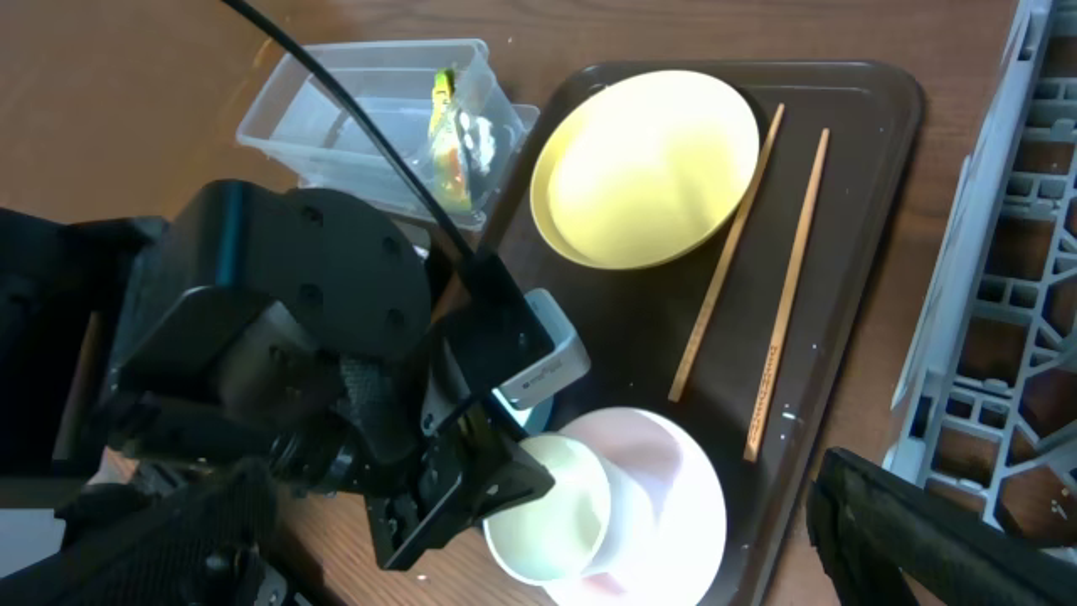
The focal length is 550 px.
From this photo, how wide is the yellow plate at (645, 165) (millimeters)?
183
